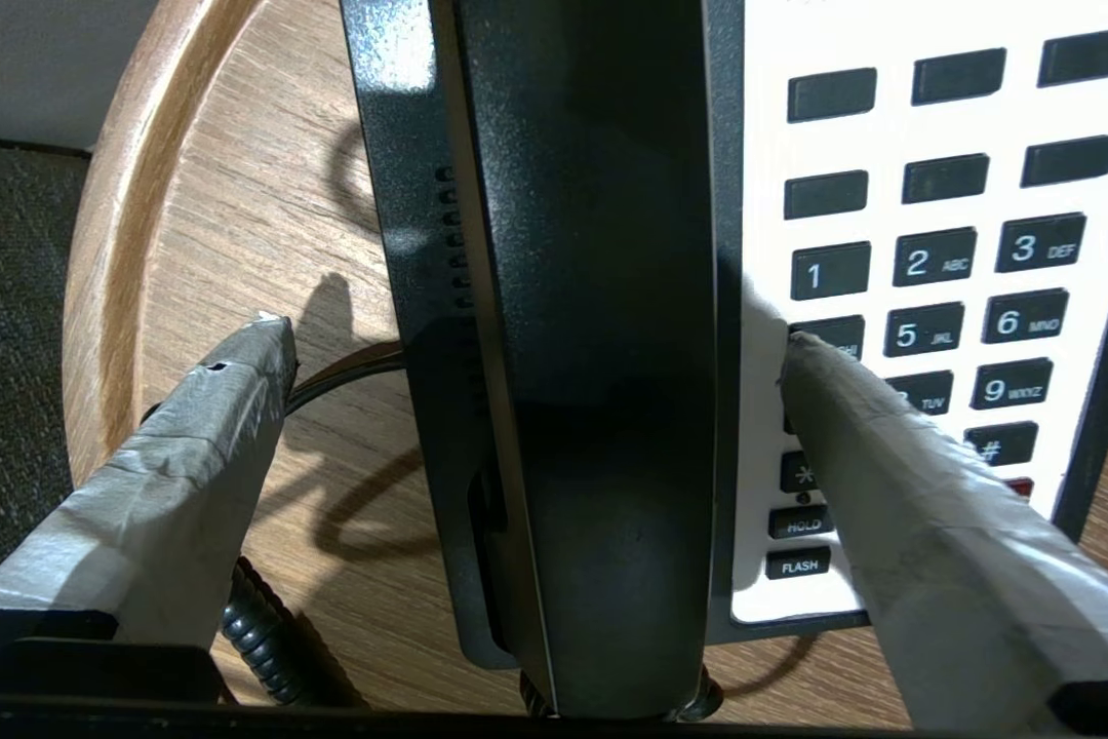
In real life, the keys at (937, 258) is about 0.015 m long.
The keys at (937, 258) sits 0.131 m from the camera.
